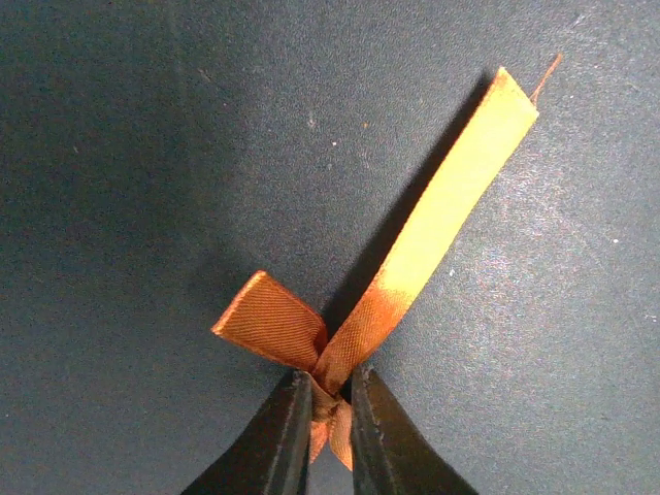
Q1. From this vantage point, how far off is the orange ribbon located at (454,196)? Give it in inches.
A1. ~3.4 inches.

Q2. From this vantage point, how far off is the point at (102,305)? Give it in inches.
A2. ~3.7 inches.

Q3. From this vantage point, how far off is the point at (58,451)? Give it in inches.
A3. ~4.0 inches.

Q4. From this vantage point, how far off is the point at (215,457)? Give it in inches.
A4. ~4.1 inches.

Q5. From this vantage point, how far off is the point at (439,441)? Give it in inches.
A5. ~4.0 inches.

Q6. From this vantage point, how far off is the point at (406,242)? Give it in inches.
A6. ~3.4 inches.

